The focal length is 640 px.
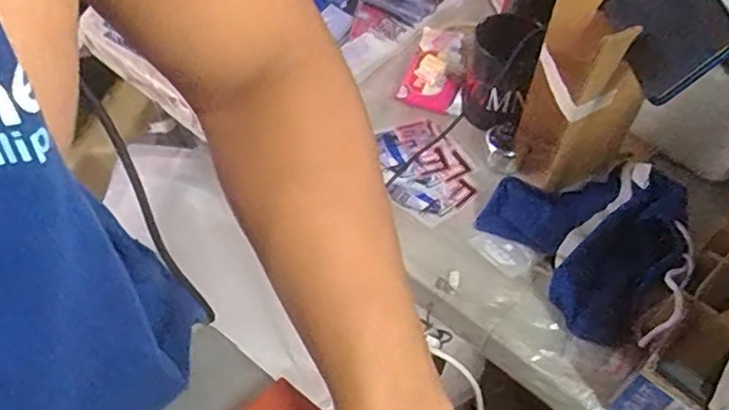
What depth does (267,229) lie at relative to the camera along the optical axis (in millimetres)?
325

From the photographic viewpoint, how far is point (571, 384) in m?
0.513

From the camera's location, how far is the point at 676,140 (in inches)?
26.37

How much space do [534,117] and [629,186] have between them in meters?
0.119

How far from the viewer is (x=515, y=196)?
608 millimetres

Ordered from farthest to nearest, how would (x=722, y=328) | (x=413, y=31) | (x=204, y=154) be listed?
(x=204, y=154) > (x=413, y=31) > (x=722, y=328)

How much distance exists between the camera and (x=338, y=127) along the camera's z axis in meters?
0.319

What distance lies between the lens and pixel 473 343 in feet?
1.830

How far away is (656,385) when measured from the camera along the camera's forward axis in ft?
1.434

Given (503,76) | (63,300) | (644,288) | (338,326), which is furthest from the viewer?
(503,76)

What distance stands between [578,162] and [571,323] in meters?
0.228

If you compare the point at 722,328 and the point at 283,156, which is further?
the point at 722,328

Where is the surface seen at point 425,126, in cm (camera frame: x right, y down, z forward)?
(6.7, -8.7, 70.3)

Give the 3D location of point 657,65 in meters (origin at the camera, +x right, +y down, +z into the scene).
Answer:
(0.223, -0.106, 0.480)

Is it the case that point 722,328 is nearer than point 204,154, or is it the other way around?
point 722,328

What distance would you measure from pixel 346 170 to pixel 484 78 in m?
0.400

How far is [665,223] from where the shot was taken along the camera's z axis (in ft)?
1.713

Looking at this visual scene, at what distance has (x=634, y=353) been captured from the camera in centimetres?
50.9

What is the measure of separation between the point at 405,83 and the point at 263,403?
1.472ft

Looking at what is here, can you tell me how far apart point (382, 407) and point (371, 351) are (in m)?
0.026

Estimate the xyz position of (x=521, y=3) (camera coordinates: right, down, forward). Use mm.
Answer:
(182, -234, 744)

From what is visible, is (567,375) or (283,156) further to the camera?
(567,375)

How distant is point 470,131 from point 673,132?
8.42 inches
